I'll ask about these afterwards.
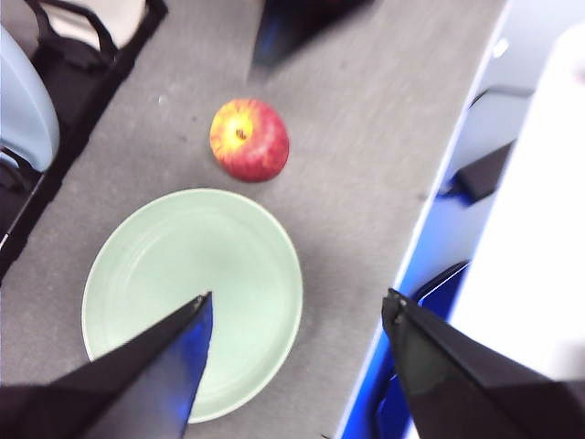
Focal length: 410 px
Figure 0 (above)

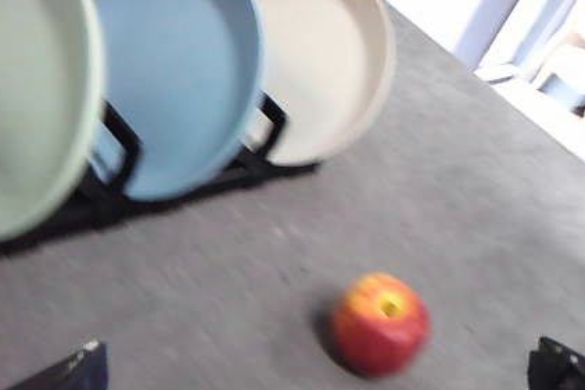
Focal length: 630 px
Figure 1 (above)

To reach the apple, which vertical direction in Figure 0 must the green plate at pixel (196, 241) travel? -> up
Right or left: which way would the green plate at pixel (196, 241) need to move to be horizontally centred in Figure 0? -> right
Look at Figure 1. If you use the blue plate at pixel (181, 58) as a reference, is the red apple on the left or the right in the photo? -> right
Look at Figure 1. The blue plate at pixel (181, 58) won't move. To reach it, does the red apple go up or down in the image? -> up
